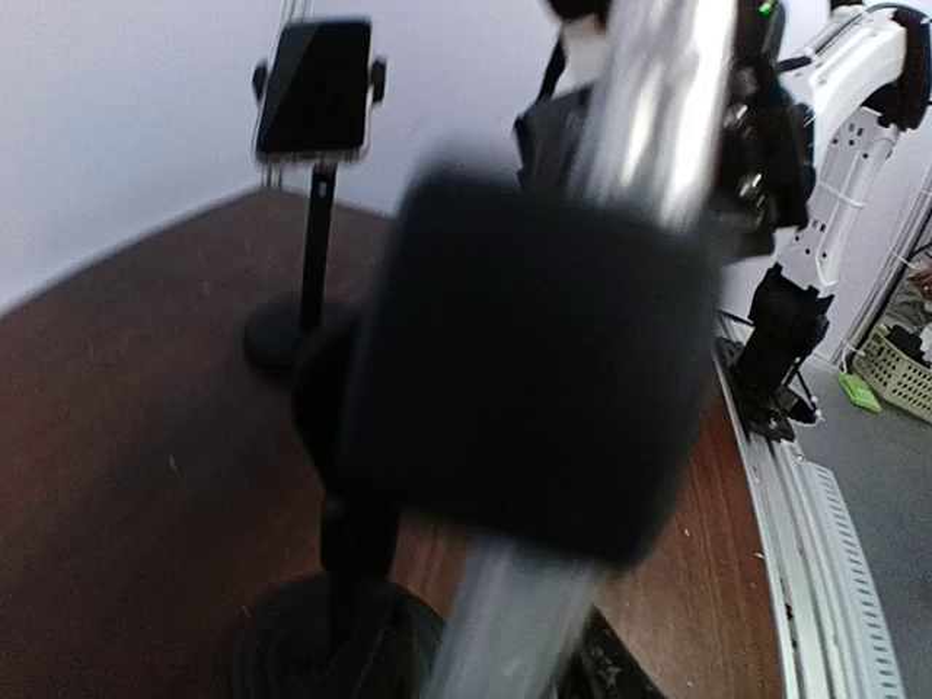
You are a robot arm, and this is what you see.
Query: Suppose the image were accidentally flipped top-to-bottom. On which side of centre would the phone then be, left or right?
Result: left
Query: In the camera image, which side of the phone, right or left, is the one nearer the gripper?
Result: right
